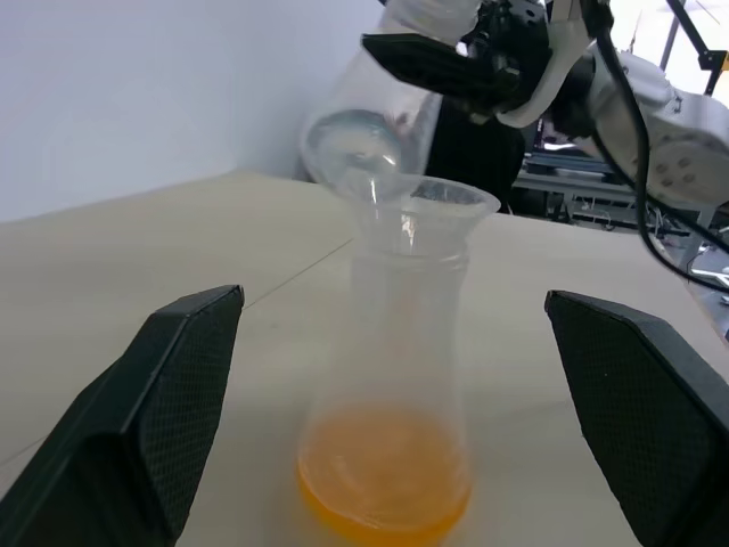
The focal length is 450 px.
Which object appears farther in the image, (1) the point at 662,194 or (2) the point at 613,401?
(1) the point at 662,194

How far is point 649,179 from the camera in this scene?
0.903ft

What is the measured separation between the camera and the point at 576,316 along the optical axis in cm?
9.0

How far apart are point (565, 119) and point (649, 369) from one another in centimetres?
23.8

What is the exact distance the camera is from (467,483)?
22.5 centimetres

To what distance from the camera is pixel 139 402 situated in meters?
0.058

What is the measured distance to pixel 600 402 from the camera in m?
0.079

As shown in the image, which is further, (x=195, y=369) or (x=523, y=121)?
(x=523, y=121)

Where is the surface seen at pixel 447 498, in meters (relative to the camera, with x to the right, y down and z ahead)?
(0.040, 0.108, 0.214)

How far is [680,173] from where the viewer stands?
267 mm

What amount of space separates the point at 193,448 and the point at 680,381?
7.4 cm

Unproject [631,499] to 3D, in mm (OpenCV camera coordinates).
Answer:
(42, 36, 70)

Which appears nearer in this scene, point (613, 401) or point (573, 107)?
point (613, 401)

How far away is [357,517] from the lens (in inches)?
7.77

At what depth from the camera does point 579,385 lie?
0.087 metres

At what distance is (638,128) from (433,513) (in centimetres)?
22.7

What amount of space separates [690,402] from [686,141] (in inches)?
10.27
